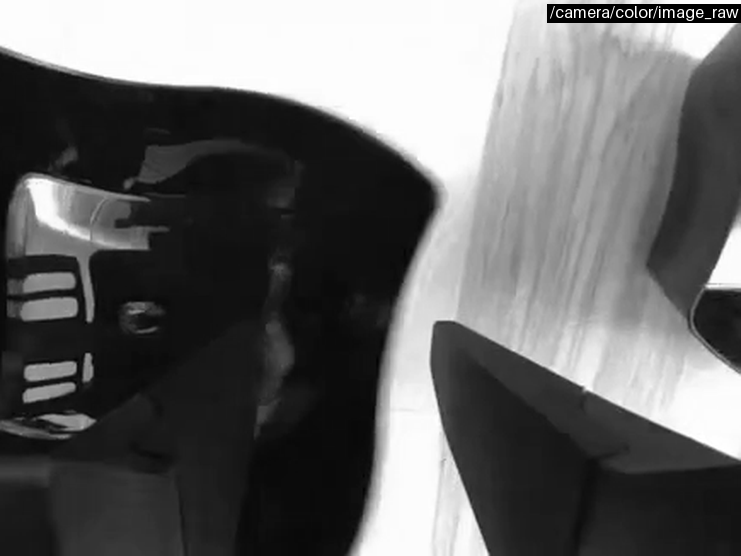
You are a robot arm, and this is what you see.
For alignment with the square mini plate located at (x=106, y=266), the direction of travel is left.
